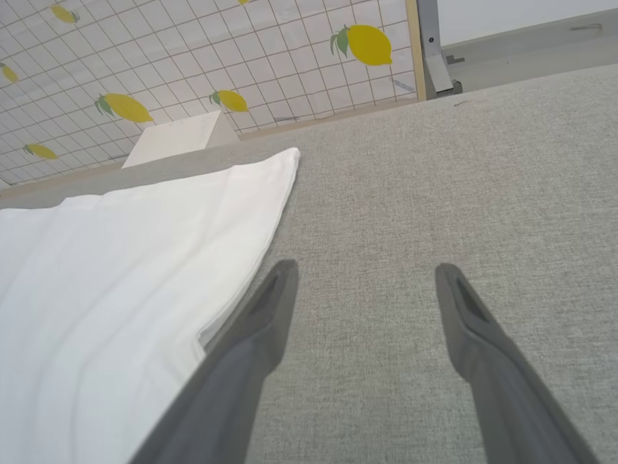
Okay, the lemon-patterned tiled wall near (149, 41) versus the spot at (476, 132): which one's closer to the camera?
Answer:
the spot at (476, 132)
I'd like the distance from the camera to the spot at (388, 445).
Answer:
5.4 in
Can you measure the white box near (181, 137) to the lemon-patterned tiled wall near (149, 41)?
Answer:
7.9 in
I need to know if the spot at (54, 264) is closer than 30 in to the camera. Answer yes or no.
Answer:
yes
Say the depth of the white box near (181, 137).
Answer:
33.6 in
If you measured from the camera, would the spot at (540, 340) or the spot at (224, 128) be closer?
Answer:
the spot at (540, 340)
Estimate how far from the lens the spot at (49, 76) is.
Answer:
33.7 in
